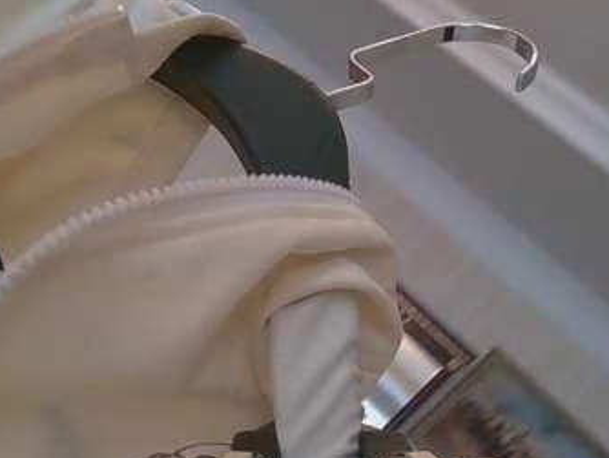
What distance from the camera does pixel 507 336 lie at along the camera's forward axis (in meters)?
2.775

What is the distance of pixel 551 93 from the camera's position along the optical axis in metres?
2.273

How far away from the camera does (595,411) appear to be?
2603 mm

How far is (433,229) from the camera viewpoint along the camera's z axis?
2984mm

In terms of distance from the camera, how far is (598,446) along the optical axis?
254.5cm

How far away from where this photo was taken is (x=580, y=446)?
2554 millimetres

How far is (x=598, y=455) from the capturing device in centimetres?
253.2
